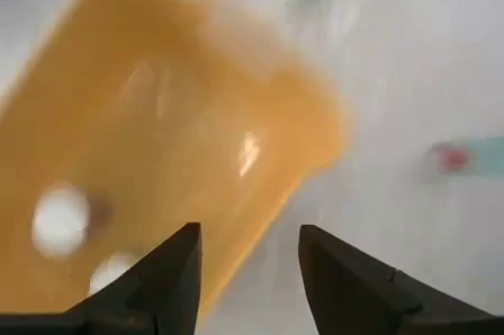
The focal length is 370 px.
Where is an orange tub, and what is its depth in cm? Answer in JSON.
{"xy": [195, 128], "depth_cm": 24.6}
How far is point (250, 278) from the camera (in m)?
0.25
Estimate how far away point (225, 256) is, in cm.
22.2
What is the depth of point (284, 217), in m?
0.25
